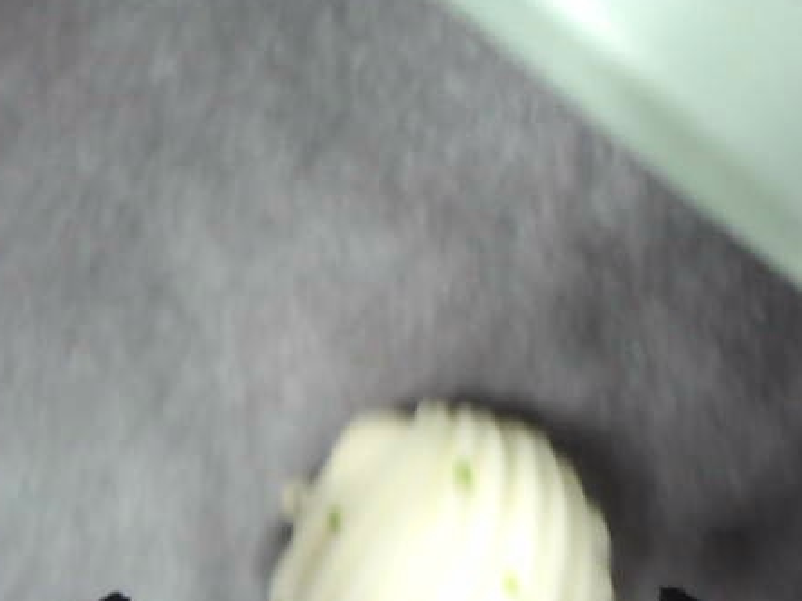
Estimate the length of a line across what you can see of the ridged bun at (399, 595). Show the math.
Real size ≈ 5.4 cm
Edges: (270, 595), (615, 595)
Size in the image = 615 - 270 = 345 px
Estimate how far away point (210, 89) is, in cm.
14.4
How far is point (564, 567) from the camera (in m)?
0.117
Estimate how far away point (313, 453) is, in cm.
14.5
